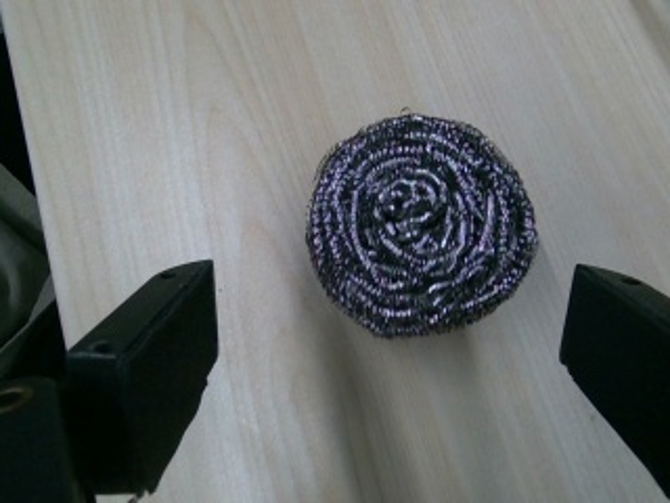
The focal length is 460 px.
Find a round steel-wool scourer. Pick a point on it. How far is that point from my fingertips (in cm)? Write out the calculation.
Where the fingertips would meet: pixel (380, 277), depth ≈ 11.2 cm
Round steel-wool scourer: pixel (421, 233), depth ≈ 10.7 cm
Ahead = object depth − fingertip depth = 10.7 − 11.2 = -0.5 cm
Right of the fingertips ≈ 0.9 cm
Down from the fingertips ≈ -1.1 cm
Total distance = √(ahead² + right² + down²) = √((-0.5)² + 0.9² + (-1.1)²) = 1.5 cm
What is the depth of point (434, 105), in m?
0.156
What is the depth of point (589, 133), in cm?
15.1
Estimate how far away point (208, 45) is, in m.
0.165
